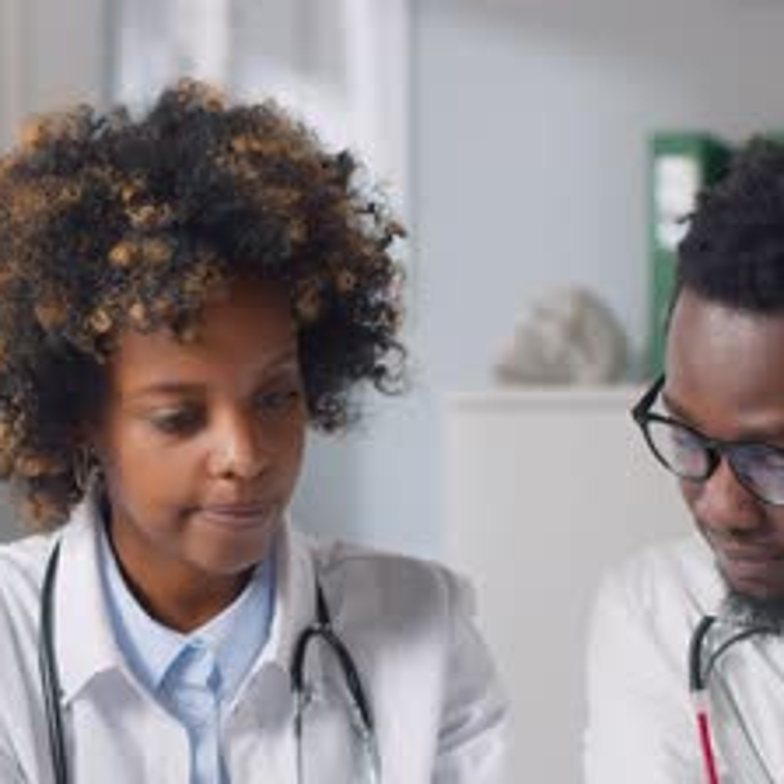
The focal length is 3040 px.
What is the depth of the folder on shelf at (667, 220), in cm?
472.3
